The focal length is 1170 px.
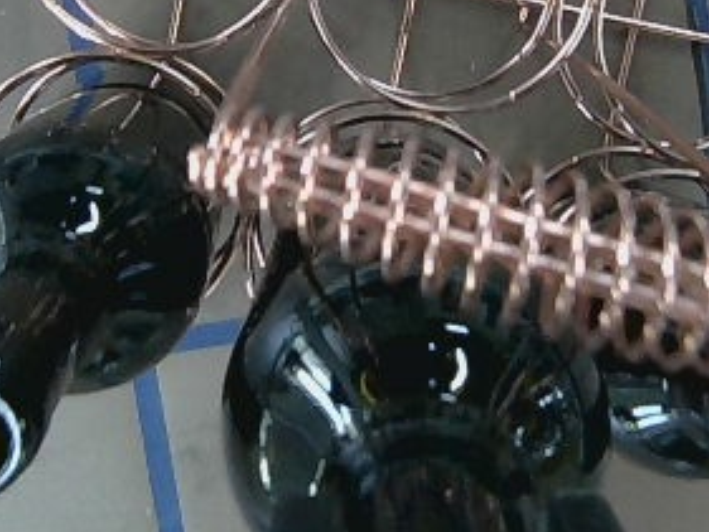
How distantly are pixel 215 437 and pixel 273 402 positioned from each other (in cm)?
28.3

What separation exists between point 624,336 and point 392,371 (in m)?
0.053

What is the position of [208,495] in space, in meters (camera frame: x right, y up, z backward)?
(-0.059, -0.091, -0.483)

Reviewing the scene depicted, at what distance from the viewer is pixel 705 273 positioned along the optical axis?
138mm

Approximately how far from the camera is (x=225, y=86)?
1.464 feet

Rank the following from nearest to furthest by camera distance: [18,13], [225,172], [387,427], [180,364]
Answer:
[225,172], [387,427], [18,13], [180,364]

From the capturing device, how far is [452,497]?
0.159 metres

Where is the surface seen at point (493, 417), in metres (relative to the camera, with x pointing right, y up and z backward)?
(0.022, -0.024, -0.187)

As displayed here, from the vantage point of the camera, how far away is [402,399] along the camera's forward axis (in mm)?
186

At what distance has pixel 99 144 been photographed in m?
0.294

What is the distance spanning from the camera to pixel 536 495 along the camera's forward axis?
0.610ft

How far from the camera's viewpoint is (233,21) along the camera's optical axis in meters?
0.444

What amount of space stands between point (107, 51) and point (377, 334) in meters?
0.267

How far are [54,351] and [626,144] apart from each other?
28.2 centimetres

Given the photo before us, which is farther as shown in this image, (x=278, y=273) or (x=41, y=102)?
(x=41, y=102)

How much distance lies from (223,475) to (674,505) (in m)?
0.184

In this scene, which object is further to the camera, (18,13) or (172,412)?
(172,412)

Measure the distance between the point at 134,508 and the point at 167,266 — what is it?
216 millimetres

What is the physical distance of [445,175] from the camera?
5.63 inches

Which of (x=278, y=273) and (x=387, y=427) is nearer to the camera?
(x=387, y=427)

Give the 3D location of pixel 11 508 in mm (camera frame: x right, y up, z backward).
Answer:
(-137, -96, -482)

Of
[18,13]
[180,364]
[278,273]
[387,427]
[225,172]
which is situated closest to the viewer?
[225,172]

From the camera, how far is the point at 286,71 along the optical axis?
448 millimetres
